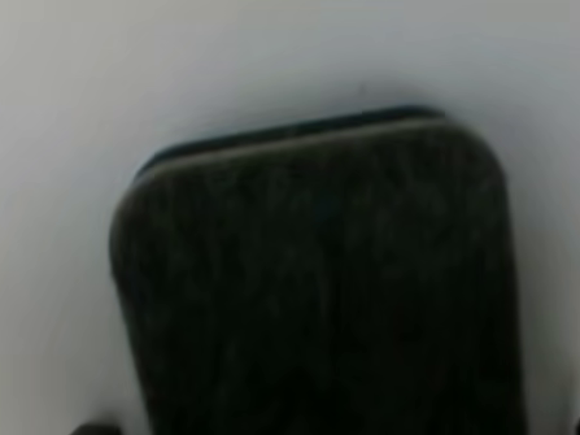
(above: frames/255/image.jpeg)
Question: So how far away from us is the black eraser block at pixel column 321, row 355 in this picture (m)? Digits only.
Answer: 0.104

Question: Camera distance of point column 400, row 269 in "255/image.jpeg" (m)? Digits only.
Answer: 0.102

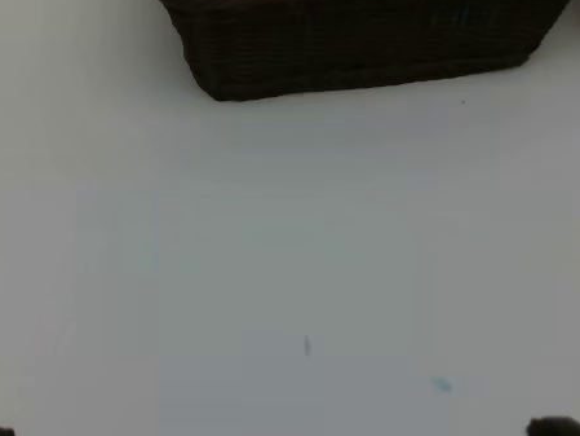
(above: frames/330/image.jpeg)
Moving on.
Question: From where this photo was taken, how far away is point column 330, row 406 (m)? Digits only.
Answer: 0.342

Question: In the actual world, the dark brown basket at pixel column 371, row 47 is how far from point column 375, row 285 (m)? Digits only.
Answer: 0.136

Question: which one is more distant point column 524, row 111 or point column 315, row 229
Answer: point column 524, row 111

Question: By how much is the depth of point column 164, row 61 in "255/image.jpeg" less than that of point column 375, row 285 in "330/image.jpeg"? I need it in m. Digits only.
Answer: 0.275

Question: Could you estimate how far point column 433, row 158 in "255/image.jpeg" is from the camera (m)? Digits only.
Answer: 0.100

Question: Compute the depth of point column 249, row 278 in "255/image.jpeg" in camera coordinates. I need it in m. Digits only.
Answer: 0.102

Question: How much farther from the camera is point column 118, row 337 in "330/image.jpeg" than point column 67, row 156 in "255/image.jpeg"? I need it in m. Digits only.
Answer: 0.249

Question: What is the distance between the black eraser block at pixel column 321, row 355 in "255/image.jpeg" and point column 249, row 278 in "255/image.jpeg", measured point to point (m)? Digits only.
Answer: 0.014

